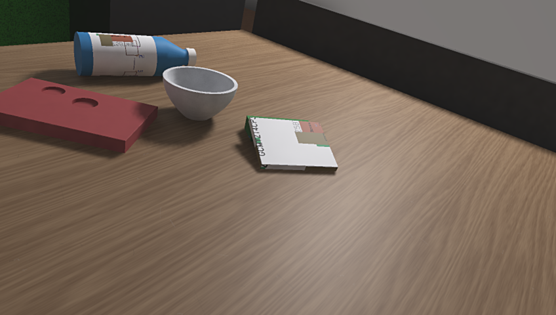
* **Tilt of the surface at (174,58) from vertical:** 13 deg
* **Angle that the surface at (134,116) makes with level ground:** 0 deg
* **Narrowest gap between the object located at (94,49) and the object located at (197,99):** 7 cm
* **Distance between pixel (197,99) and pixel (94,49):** 19 cm
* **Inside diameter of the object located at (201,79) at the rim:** 9 cm
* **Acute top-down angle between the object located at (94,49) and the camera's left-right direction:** 32 deg
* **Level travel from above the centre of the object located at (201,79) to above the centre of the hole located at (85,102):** 14 cm
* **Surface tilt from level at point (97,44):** 45 deg
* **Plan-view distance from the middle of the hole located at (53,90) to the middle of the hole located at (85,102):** 5 cm
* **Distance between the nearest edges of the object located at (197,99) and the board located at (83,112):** 2 cm
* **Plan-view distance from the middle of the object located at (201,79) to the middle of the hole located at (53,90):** 18 cm
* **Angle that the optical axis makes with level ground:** 28 deg
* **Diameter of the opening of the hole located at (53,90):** 3 cm
